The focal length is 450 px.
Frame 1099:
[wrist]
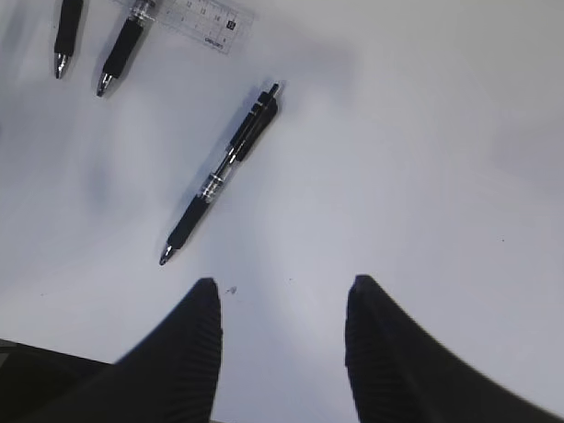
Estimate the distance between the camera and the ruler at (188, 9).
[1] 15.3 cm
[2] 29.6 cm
[2] 29.6 cm
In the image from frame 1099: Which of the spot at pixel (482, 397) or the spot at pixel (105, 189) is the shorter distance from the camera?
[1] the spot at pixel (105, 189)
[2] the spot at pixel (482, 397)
[2] the spot at pixel (482, 397)
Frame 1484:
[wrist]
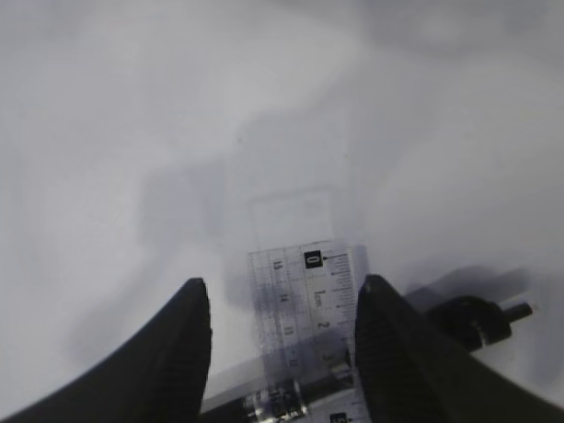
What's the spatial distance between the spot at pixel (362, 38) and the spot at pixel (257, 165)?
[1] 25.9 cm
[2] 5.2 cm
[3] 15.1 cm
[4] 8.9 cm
[2] 5.2 cm
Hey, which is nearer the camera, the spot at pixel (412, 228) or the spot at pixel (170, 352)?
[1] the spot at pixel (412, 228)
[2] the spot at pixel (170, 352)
[2] the spot at pixel (170, 352)
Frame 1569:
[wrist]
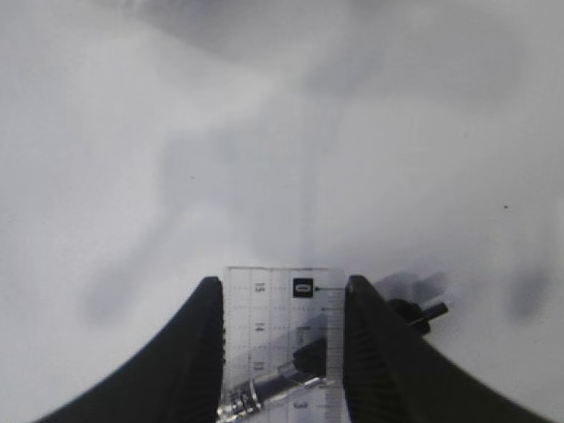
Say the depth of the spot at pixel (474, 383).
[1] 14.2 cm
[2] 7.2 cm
[2] 7.2 cm
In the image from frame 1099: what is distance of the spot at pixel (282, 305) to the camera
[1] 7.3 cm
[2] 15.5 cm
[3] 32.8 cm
[3] 32.8 cm
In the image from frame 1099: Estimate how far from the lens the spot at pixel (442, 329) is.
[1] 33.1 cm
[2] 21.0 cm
[1] 33.1 cm
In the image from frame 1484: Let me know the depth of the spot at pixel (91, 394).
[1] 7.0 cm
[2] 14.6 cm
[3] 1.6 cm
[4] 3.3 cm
[1] 7.0 cm
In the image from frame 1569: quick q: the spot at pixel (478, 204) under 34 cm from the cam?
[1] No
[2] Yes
[2] Yes
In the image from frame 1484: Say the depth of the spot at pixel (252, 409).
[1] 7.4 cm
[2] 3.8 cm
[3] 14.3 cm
[3] 14.3 cm
